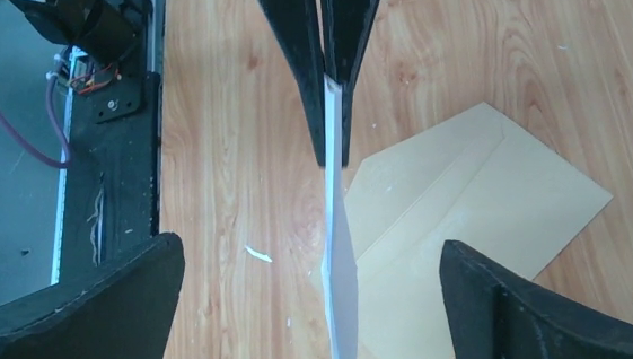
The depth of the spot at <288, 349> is 41.4 cm.
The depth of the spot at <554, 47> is 41.5 cm.
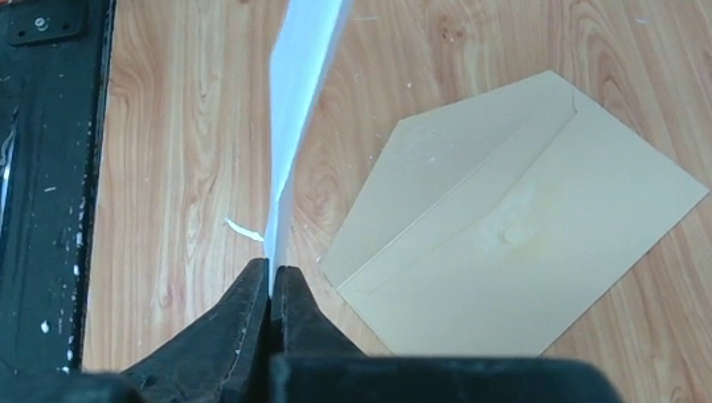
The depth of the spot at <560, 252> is 37.0 cm.
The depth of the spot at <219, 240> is 38.4 cm.
